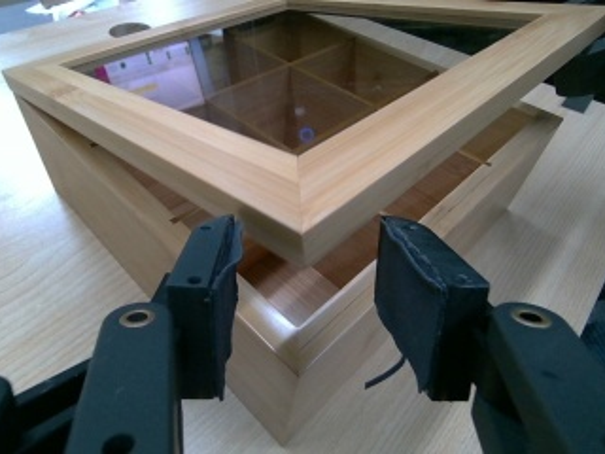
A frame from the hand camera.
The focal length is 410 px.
Taking 77 centimetres as the threshold, is the spot at pixel (328,29) beyond it from the camera?
No

Of the spot at pixel (190,192) and the spot at pixel (103,267), which has the smaller depth?
spot at pixel (190,192)

What's the spatial distance between the spot at pixel (328,29) and the spot at pixel (190,192) in cm?
24.2

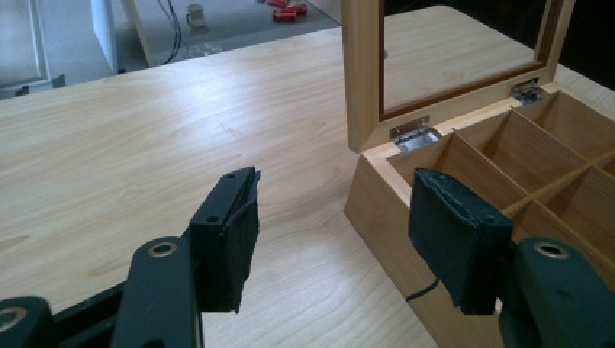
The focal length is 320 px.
Taking 40 centimetres as the threshold, is the spot at pixel (356,219) beyond it from the camera?
No

Of the spot at pixel (126,163) and the spot at pixel (554,238), which has the smaller depth?
spot at pixel (554,238)

What's the spatial distance between the spot at pixel (145,71) and the spot at pixel (50,189) in cm?
18.5

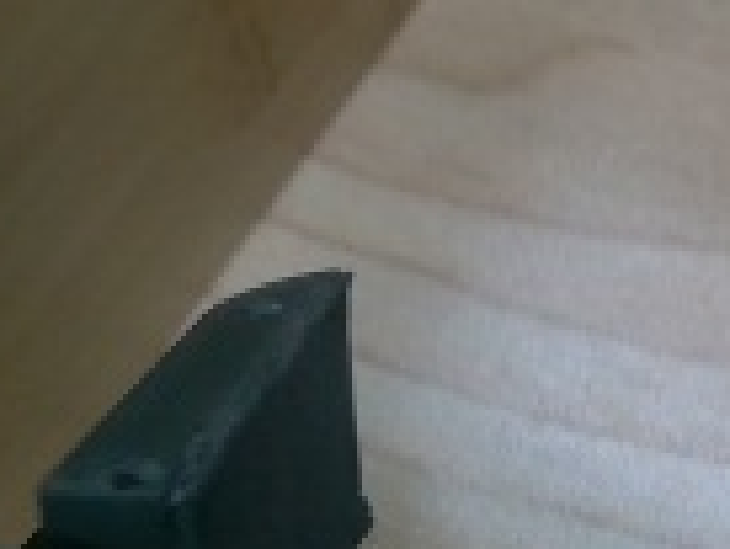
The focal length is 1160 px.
Taking 30 centimetres as the threshold, is the spot at pixel (700,183) beyond it from the camera?
No

Of the spot at pixel (306,429) and the spot at pixel (658,157), which has the smaller depth?
spot at pixel (306,429)

What's the spatial distance between the spot at pixel (700,183) and the spot at pixel (658,157) in cm?
0.6

